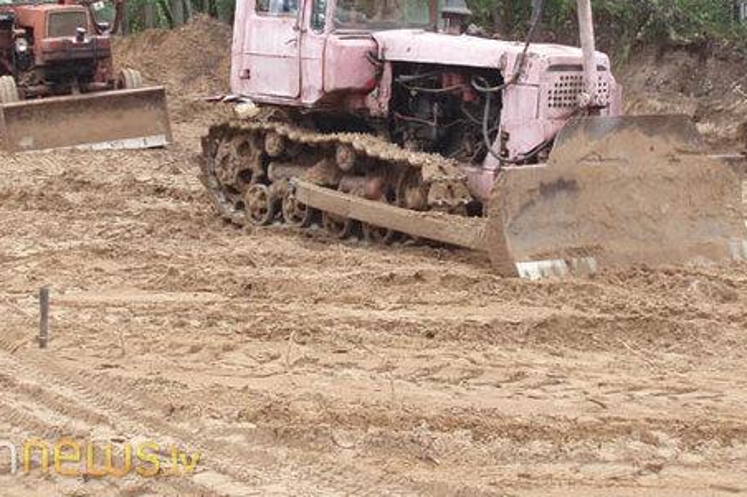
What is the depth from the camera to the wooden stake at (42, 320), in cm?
731.2
